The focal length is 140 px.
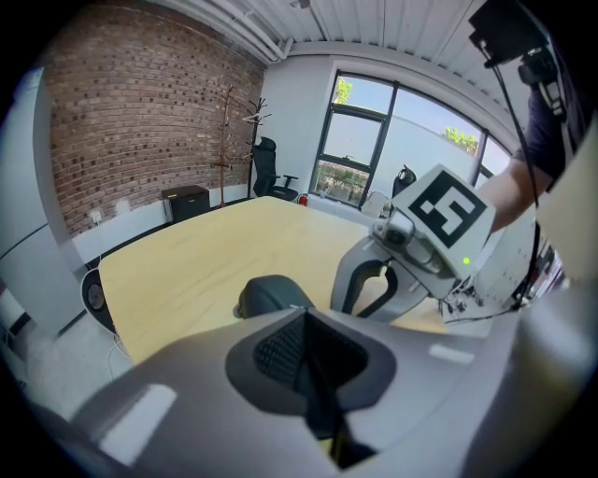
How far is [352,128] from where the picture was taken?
1734 millimetres

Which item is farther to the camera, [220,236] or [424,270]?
[220,236]

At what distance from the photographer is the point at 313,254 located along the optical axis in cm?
28.0

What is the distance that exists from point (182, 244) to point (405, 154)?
2583 millimetres

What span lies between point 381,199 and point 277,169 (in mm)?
1711

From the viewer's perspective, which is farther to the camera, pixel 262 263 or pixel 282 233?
pixel 282 233

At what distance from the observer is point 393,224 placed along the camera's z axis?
118 millimetres

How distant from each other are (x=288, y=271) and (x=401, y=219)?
0.172m

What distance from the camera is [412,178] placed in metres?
1.110

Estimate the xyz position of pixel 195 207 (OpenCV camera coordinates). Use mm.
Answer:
(-1066, -322, 1199)

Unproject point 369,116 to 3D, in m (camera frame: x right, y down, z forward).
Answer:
(0.990, -1.815, 1.543)

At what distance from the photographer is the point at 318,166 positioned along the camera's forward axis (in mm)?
2175

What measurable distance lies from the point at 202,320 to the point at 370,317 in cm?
17.9

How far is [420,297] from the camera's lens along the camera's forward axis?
10.6 cm

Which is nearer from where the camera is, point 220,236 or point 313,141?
point 220,236

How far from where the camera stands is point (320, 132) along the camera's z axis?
1851 millimetres

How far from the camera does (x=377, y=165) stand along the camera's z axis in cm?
182.8

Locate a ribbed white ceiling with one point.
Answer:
(403, 29)
